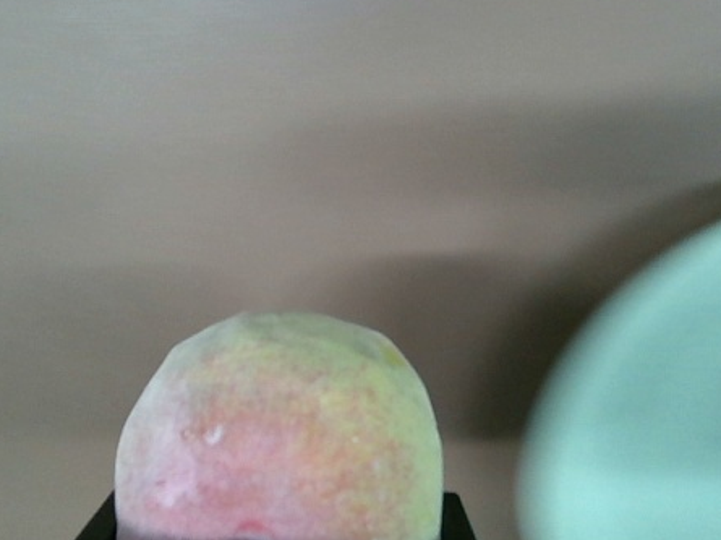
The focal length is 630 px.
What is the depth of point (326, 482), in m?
0.122
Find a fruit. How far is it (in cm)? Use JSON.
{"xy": [279, 464], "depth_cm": 12.1}
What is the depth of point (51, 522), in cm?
30.2
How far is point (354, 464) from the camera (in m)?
0.122
